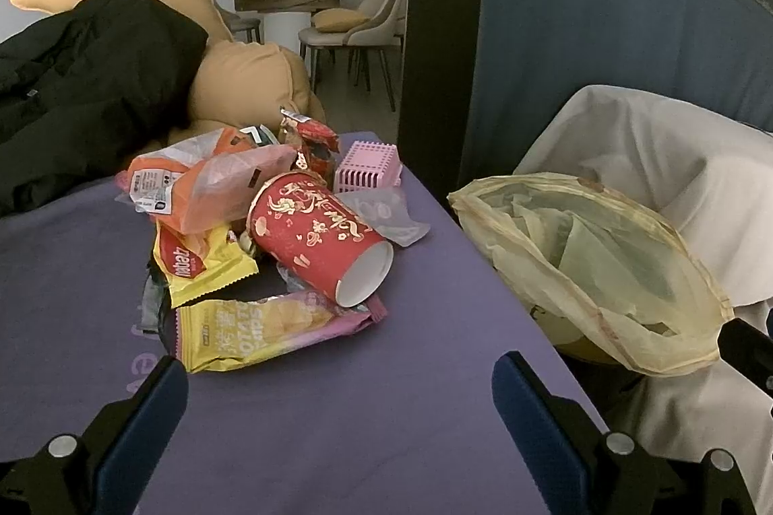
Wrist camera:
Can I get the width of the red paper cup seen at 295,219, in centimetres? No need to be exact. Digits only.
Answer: 5
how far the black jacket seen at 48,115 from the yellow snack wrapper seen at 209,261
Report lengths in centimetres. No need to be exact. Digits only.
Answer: 42
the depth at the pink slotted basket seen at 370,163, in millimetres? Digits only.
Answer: 402
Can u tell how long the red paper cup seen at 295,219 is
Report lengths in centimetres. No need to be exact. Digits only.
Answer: 10
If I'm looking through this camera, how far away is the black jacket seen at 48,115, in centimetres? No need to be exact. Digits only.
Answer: 47
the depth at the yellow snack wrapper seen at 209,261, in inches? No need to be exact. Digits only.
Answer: 11
